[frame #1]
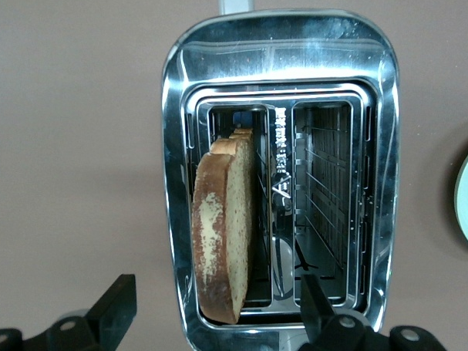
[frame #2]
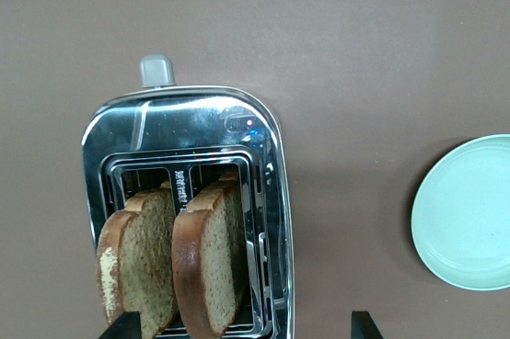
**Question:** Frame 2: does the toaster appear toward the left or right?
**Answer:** left

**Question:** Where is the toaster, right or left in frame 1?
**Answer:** right

